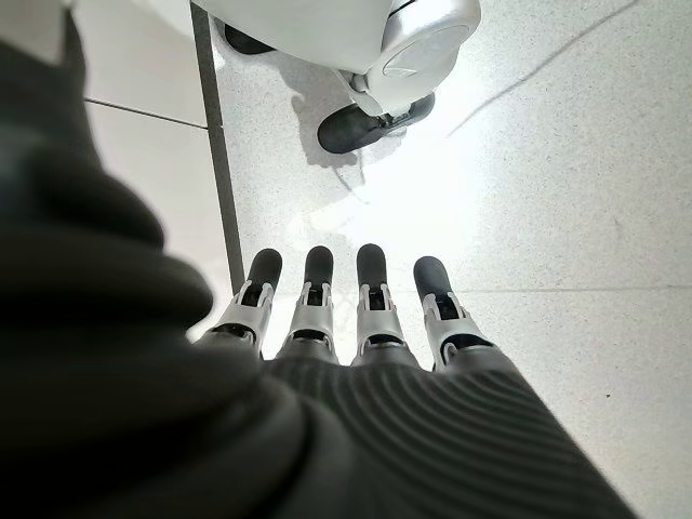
<question>In terms of distance to the camera, which is greater: the point at 508,131 or the point at 123,60?
a: the point at 123,60
b: the point at 508,131</question>
<answer>b</answer>
<question>The point at 289,183 and the point at 341,174: distance?
a: 0.181 m
b: 0.095 m</question>
<answer>b</answer>
<question>Give me the range from the camera to the point at 341,174.
a: 1.840 m
b: 0.563 m
c: 0.312 m
d: 1.018 m</question>
<answer>b</answer>
<question>Let me know the depth of the point at 526,188.
a: 0.763 m
b: 1.120 m
c: 0.520 m</question>
<answer>c</answer>
<question>Does the gap between the lens and the point at 654,298 exceed 1 m?
a: Yes
b: No</question>
<answer>b</answer>
